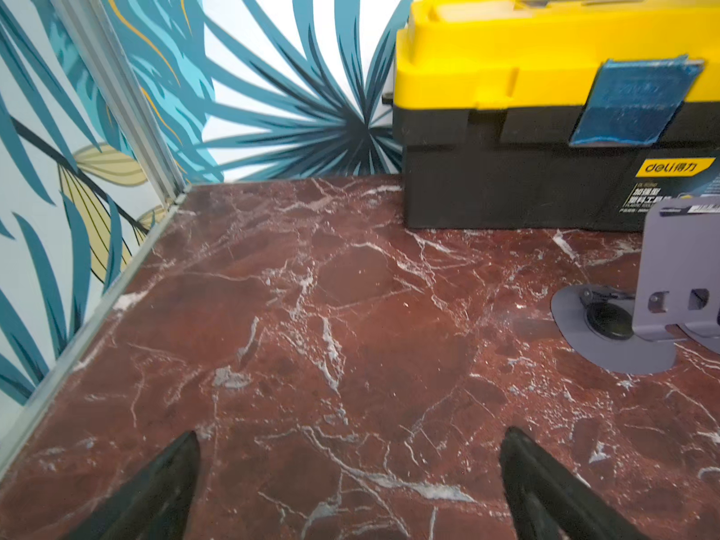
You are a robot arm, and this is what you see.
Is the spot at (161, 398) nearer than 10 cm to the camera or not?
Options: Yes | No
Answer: No
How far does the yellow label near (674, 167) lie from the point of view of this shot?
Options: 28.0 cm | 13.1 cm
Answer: 28.0 cm
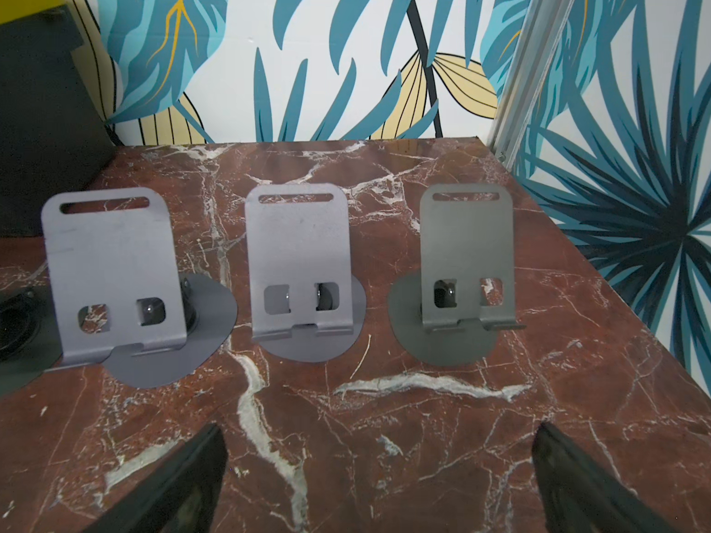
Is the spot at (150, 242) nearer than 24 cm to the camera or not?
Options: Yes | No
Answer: Yes
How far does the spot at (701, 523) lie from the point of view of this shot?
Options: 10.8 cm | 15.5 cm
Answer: 15.5 cm
